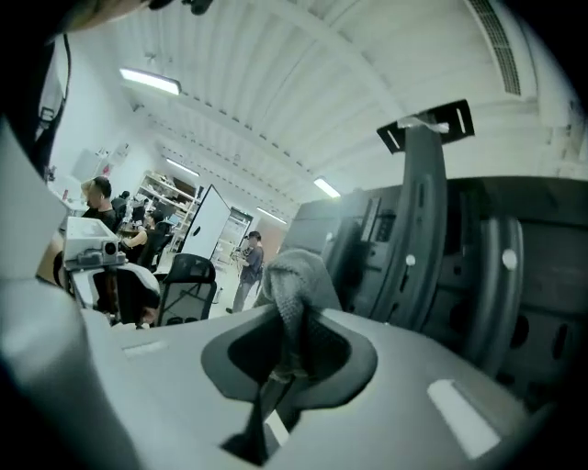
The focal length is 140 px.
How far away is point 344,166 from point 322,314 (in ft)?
7.379

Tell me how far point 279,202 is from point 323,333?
4.077 meters

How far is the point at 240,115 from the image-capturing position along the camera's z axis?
1.581 meters

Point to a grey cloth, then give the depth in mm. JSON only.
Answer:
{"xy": [295, 279], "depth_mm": 94}

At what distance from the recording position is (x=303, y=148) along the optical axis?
6.188 ft

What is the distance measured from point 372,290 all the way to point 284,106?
6.452 feet

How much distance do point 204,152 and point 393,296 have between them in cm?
414.4

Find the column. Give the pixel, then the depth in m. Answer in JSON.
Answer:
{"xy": [421, 220], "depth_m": 0.154}

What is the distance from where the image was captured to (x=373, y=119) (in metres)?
1.047

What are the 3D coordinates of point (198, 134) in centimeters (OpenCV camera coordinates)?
(-207.5, -219.2, 225.6)

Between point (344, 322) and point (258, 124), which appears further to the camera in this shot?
point (258, 124)

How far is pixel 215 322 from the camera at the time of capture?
6.3 centimetres

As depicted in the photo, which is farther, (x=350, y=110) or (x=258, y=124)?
(x=258, y=124)

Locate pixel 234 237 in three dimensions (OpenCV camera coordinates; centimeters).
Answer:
(-215.0, 6.4, 474.3)

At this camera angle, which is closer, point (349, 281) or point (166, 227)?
point (349, 281)

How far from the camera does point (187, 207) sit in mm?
3895

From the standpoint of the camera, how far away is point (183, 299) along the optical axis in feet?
2.240

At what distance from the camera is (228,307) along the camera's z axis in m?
2.401

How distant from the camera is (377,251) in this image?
199 millimetres
